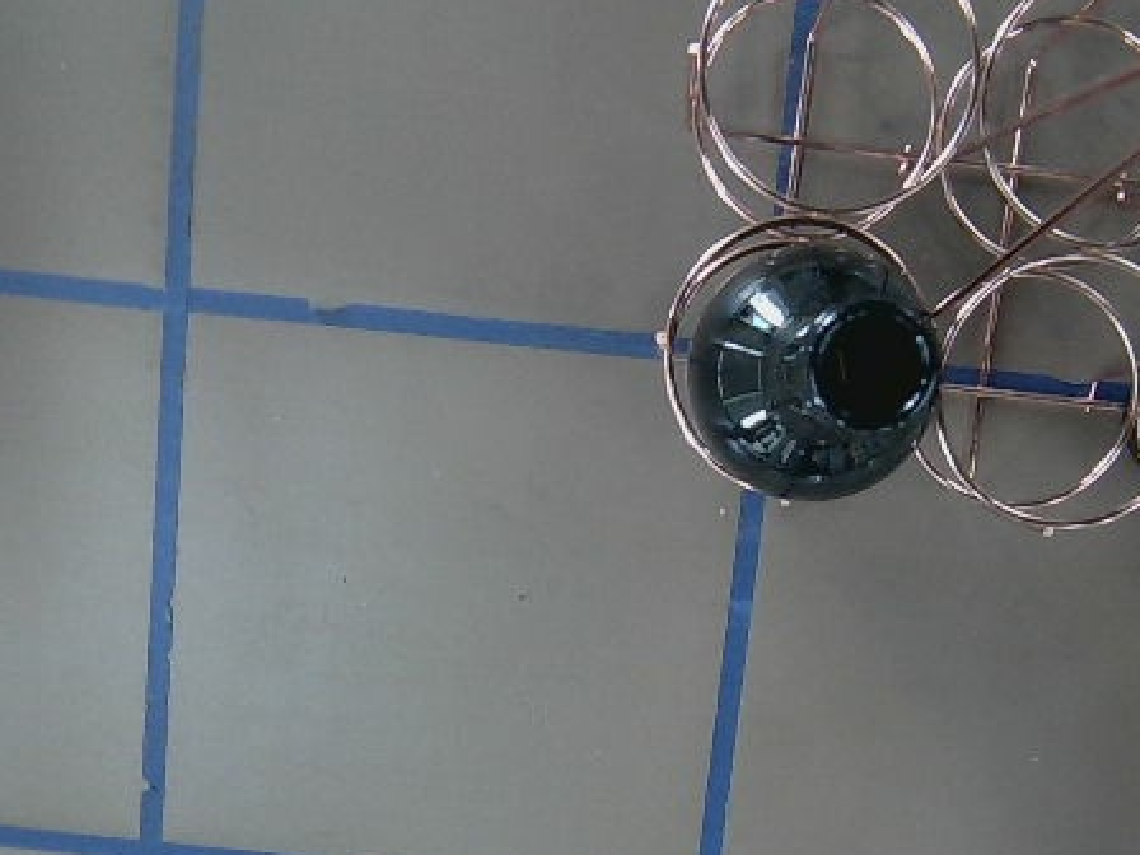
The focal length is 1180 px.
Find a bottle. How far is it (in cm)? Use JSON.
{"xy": [815, 357], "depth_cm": 23.3}
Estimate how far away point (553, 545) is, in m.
0.496
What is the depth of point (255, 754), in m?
0.511
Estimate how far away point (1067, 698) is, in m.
0.505
